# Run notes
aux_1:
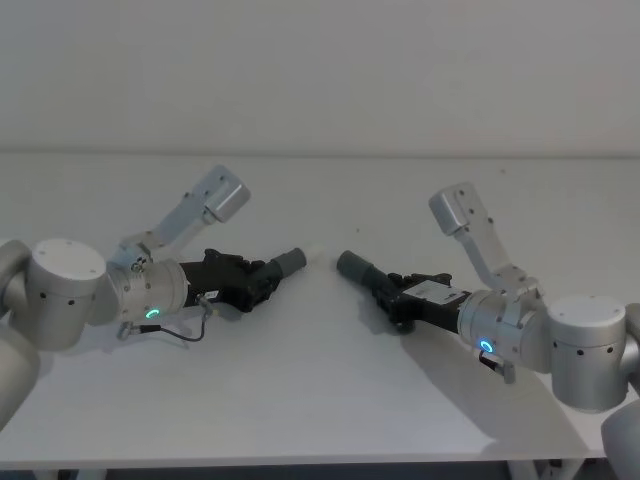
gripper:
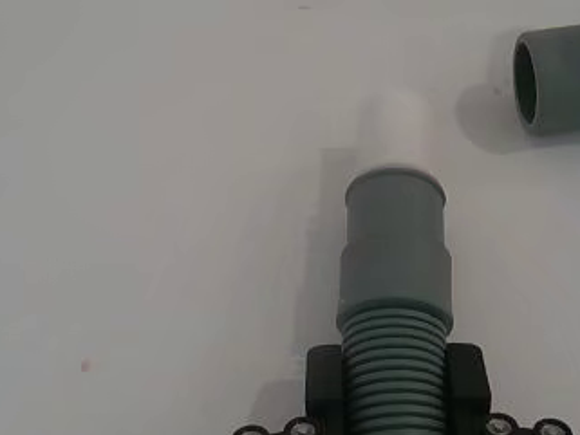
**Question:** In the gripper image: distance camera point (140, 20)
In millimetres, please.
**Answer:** 199 mm

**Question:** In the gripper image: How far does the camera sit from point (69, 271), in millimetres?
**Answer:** 153 mm

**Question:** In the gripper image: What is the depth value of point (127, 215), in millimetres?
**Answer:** 161 mm

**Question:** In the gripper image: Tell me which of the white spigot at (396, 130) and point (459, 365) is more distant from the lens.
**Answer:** the white spigot at (396, 130)

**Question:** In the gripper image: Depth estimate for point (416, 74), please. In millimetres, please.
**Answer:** 193 mm

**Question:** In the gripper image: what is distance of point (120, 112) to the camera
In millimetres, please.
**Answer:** 179 mm

